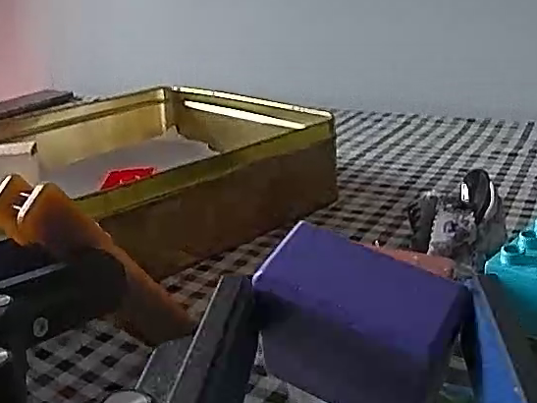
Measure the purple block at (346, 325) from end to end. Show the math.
True size ≈ 3.7 cm
Edges: (254, 288), (445, 365)
Size in the image = √((445 - 254)² + (365 - 288)²) = 206 px
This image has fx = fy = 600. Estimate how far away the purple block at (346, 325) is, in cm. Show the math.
Depth = focal length · true size / size in the image = 600 · 3.7 / 206 = 10.8 cm
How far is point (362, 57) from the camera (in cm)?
60.9
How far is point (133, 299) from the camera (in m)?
0.168
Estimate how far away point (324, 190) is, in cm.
36.3
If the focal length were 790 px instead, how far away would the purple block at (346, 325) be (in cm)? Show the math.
Depth = focal length · true size / size in the image = 790 · 3.7 / 206 = 14.2 cm
